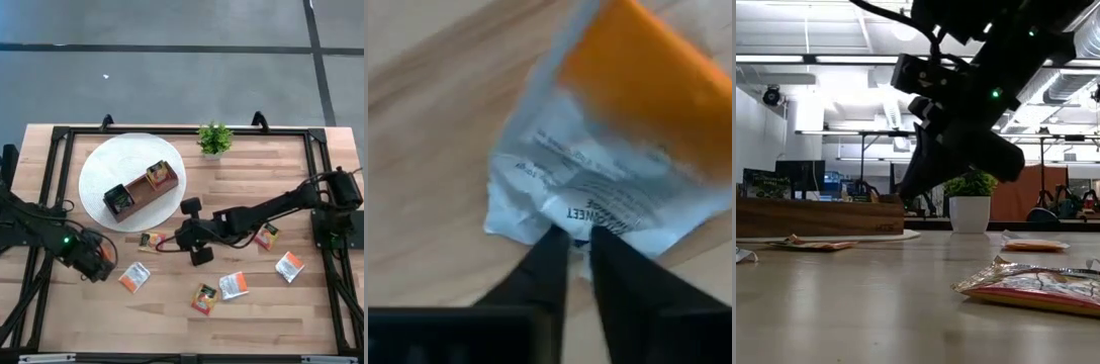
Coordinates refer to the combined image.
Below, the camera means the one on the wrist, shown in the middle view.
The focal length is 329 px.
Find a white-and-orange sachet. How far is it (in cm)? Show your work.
Location: (633, 152)
Opposite edges: (574, 239), (705, 56)
Span in the image = √((705 − 574)² + (239 − 56)²) = 225 px
Real span ≈ 5.5 cm
Distance from the camera = focal length × real span / span in the image = 329 × 5.5 / 225 = 8.0 cm
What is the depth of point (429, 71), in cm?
7.6
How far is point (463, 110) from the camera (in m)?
0.080
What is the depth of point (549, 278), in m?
0.069
